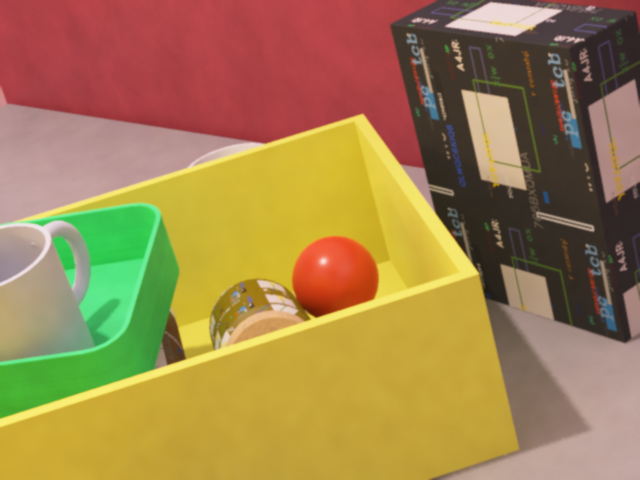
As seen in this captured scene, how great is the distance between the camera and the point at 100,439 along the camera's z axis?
0.857m

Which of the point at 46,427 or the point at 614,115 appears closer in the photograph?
the point at 46,427

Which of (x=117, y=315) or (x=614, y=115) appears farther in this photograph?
(x=117, y=315)

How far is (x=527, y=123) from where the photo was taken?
0.968 metres

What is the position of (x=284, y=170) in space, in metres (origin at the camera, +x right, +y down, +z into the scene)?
(-0.026, -0.051, 1.131)

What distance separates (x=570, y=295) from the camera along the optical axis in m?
1.014

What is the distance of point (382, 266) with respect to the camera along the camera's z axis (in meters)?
1.170

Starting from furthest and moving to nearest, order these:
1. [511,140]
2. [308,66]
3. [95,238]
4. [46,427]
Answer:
1. [308,66]
2. [95,238]
3. [511,140]
4. [46,427]

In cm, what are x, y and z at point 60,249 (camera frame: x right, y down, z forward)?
(-18.0, 0.7, 106.7)

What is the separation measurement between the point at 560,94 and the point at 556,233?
0.106 metres

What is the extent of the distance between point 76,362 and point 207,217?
0.246 metres

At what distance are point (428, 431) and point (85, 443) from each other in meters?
0.198

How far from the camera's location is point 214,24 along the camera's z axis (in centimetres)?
145.5

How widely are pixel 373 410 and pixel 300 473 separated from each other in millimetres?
56

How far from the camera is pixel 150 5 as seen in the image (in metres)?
1.515

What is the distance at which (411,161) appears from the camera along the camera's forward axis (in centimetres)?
134.5

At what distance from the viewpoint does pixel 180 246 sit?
3.734ft
